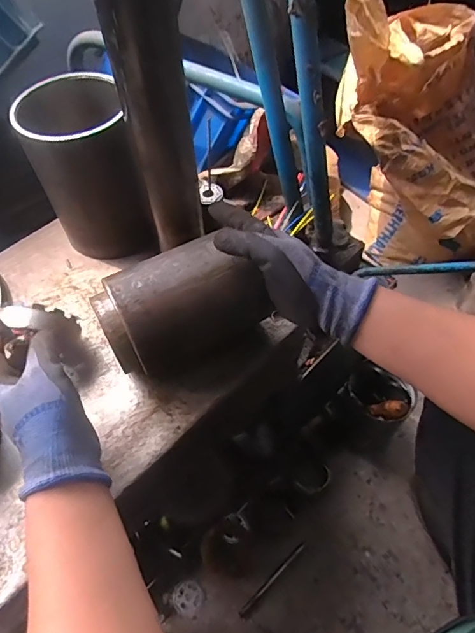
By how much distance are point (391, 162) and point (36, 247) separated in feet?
2.12

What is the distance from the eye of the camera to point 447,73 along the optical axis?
84.9 cm

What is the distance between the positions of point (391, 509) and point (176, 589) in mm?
408

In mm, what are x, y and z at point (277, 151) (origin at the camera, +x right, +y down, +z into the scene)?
(54, -222, 602)

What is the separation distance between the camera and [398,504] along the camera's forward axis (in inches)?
32.70

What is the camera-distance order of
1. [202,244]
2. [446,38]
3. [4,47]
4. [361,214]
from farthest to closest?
1. [361,214]
2. [446,38]
3. [4,47]
4. [202,244]

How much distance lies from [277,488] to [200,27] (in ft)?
3.57

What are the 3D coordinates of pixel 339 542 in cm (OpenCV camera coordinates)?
(18.1, 40.1, 79.4)

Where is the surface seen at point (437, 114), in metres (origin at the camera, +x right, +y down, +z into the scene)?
(0.406, -0.409, 0.905)

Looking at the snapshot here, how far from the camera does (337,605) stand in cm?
74.2

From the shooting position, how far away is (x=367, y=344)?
0.43 meters

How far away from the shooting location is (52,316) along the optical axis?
466mm

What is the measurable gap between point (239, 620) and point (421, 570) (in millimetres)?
322

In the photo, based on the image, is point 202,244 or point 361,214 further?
point 361,214

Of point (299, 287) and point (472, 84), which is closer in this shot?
point (299, 287)

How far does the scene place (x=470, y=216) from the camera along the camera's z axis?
975 millimetres

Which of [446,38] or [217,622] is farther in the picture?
[446,38]

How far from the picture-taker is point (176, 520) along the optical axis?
0.78 meters

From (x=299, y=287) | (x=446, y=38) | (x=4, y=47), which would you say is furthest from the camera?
(x=446, y=38)

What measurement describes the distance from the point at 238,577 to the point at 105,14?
80.9cm

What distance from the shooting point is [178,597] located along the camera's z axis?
29.88 inches

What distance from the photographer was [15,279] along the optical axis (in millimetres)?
593

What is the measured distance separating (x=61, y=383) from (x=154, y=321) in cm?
9.9
